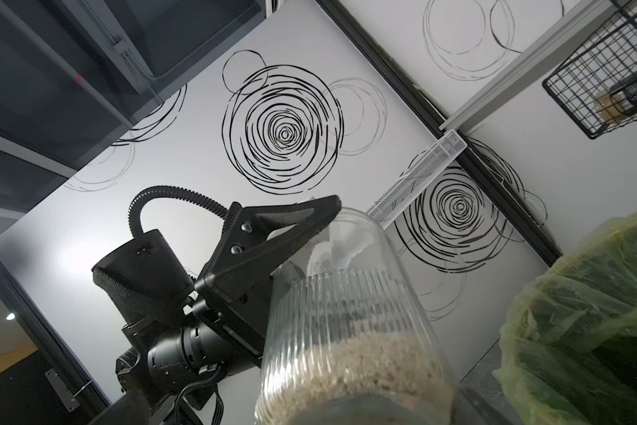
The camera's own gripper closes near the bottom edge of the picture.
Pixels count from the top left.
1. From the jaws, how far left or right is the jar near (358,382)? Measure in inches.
0.7 inches right
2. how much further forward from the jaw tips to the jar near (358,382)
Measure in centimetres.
0.5 centimetres
